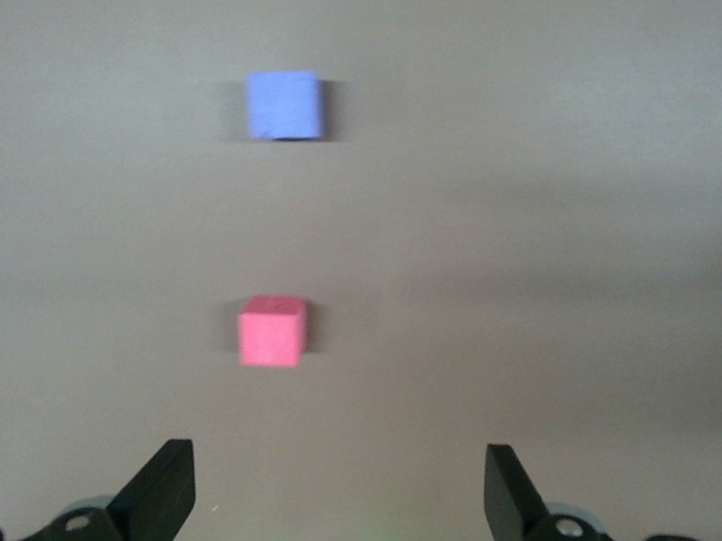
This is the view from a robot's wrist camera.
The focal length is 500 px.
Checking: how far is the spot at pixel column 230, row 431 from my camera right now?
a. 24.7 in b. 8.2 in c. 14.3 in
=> a
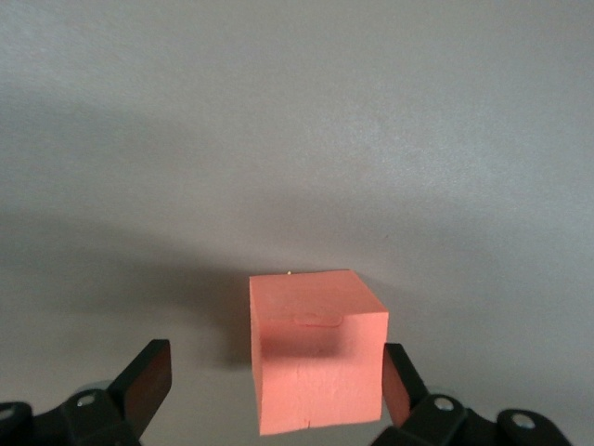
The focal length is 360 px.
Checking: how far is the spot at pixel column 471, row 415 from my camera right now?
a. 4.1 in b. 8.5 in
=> a
